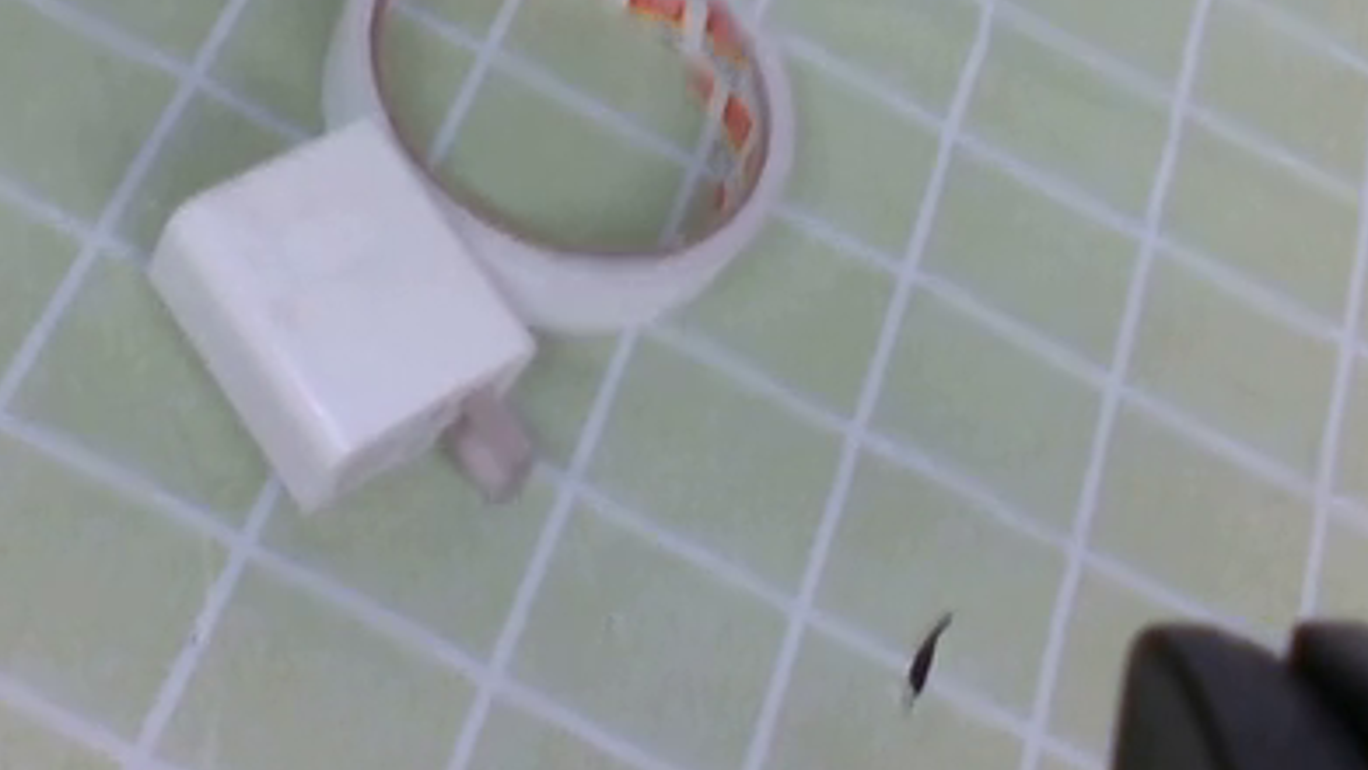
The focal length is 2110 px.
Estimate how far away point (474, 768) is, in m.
0.36
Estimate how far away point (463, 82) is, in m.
0.43
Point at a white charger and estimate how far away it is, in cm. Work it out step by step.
Position in the image: (320, 281)
Edge pixels: (242, 414), (475, 260)
Apparent size = √((475 − 242)² + (414 − 260)²) = 279 px
True size ≈ 5.0 cm
Distance from the camera = focal length × true size ÷ apparent size = 2110 × 5.0 ÷ 279 = 37.8 cm
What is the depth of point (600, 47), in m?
0.45
